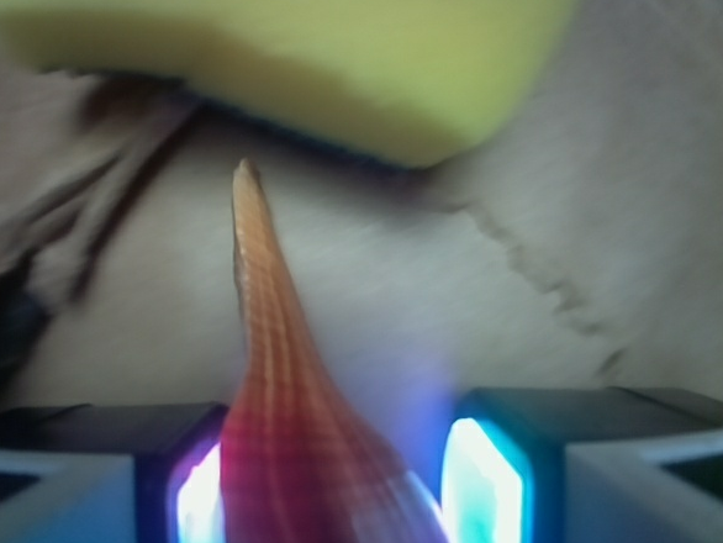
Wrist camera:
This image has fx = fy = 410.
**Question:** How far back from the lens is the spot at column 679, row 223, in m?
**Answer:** 0.070

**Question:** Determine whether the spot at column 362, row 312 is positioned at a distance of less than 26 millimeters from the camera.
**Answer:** No

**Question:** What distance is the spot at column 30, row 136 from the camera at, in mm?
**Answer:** 62

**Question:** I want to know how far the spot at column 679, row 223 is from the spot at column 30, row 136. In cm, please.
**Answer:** 11.3

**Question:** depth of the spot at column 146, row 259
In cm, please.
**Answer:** 6.3

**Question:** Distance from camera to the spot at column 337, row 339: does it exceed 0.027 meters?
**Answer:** Yes

